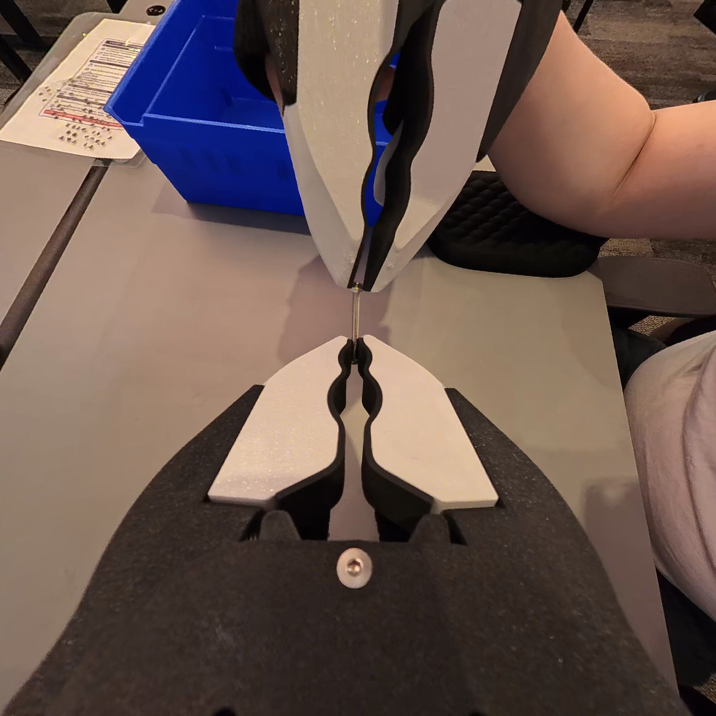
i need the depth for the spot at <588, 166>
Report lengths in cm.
The spot at <588, 166> sits about 25.4 centimetres away.

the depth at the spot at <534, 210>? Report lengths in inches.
Depth: 12.0 inches.

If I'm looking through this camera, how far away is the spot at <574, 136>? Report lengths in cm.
Close to 24.1 centimetres.

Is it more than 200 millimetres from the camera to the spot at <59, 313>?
Yes.

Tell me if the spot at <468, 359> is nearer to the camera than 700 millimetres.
Yes.

